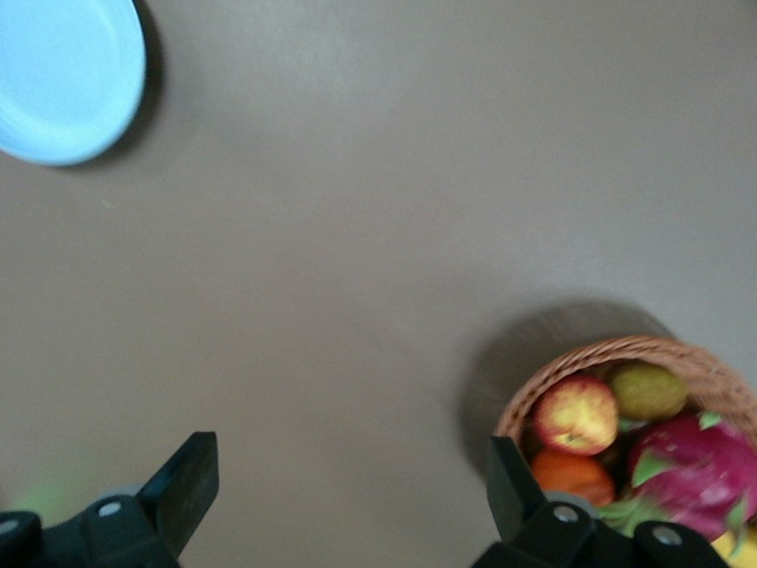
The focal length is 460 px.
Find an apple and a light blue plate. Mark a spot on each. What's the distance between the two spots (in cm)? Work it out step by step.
Apple: at (576, 411), depth ≈ 39.1 cm
Light blue plate: at (72, 53), depth ≈ 41.6 cm
Difference across the image ≈ 55.2 cm
Depth difference = 41.6 - 39.1 = 2.5 cm
Straight-line distance = √(difference across the image² + depth difference²) = √(55.2² + 2.5²) = 55.3 cm
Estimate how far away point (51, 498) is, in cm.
54.1
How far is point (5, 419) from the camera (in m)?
0.519
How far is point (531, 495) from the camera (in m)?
0.116
